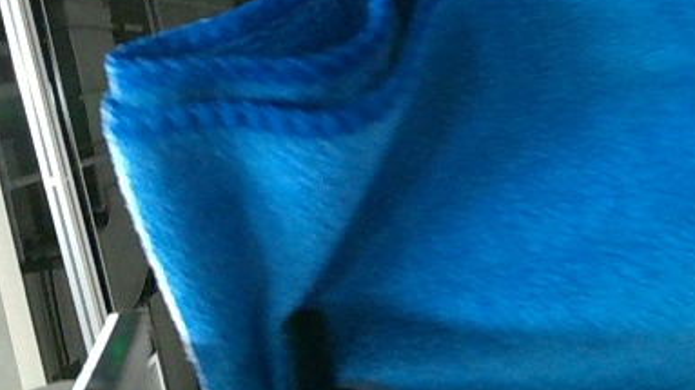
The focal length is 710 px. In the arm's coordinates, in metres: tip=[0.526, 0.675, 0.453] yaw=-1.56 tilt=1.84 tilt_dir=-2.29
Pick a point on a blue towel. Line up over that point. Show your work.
Blue towel: pixel (525, 138)
Spot straight below the gripper: (682, 292)
Gap right in the image: about -0.024 m
Gap up in the image: about -0.027 m, ignoring height (the point only appears above the landing spot because of the viewpoint)
Image right, in the arm's axes = (cos(yaw), sin(yaw)) = (cos(-1.56), sin(-1.56)) = (0.011, -1.000)
Image up, in the arm's axes = (-sin(yaw), cos(yaw)) = (1.000, 0.011)
Move = gap right * image right + gap up * image up = -0.024 * (0.011, -1.000) + (-0.027) * (1.000, 0.011) = (-0.027, 0.024) m
Goal = tip + move = (0.526, 0.675) + (-0.027, 0.024) = (0.499, 0.699) m
Distance to move = sqrt((-0.027)^2 + 0.024^2) = 0.036 m
Lined up before moving (within 0.02 m)? 0.036 >= 0.02, so no
